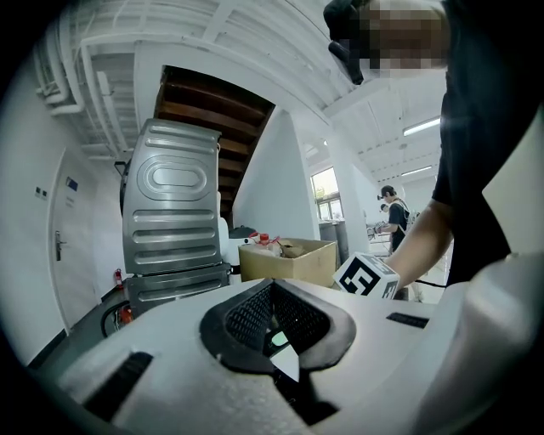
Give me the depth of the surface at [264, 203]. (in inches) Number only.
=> 67.5
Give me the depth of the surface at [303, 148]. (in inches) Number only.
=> 51.3
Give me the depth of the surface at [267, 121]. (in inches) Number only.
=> 56.4
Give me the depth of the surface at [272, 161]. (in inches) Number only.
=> 62.6
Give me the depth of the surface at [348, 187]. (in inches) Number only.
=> 65.8
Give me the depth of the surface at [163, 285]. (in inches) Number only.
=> 17.1
